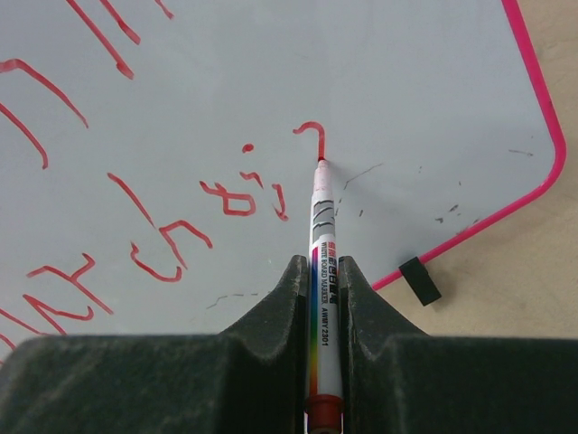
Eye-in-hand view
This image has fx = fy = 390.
From the camera, how far is pixel (423, 47), in inches? Roughly is fine. Answer: 7
At what distance from the camera does pixel (1, 232) appear, in inches? Roughly is fine. Answer: 9
Measure the straight-line distance from pixel (178, 33) to pixel (134, 206). (Unit: inches) Roughly is fine. Answer: 4
Could you estimate how far pixel (178, 33) is from the camera, in inches? Roughly is fine. Answer: 7
